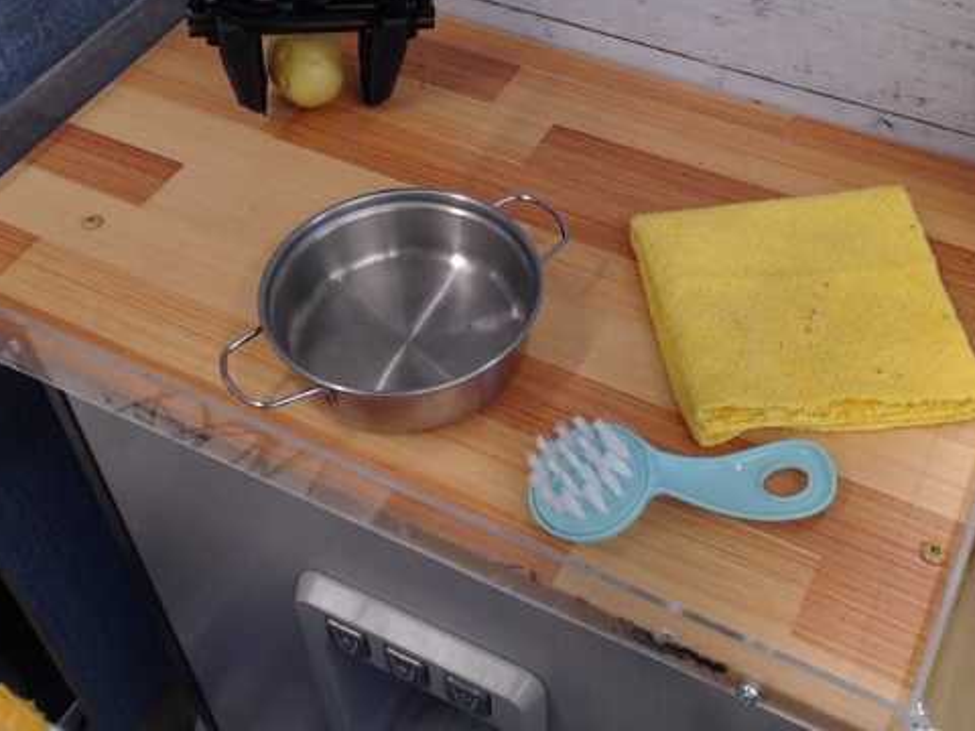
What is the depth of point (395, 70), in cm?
52.8
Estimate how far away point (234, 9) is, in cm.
49.5
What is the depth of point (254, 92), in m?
0.523
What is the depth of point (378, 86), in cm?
53.4
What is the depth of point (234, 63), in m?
0.507
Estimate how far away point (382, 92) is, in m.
0.538
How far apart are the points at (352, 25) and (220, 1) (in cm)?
5.4
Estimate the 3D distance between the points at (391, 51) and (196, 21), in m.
0.080
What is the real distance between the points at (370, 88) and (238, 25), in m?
0.066
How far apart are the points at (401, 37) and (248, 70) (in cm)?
6.4
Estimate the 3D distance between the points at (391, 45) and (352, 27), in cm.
1.8
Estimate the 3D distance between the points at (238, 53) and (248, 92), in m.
0.024
